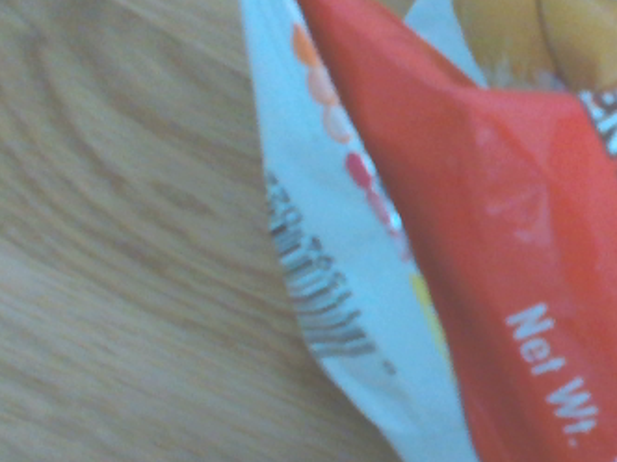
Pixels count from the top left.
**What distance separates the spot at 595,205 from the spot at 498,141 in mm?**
12 mm

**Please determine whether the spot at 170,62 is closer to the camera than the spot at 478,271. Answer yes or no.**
no

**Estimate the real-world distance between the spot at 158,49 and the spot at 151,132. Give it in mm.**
17 mm

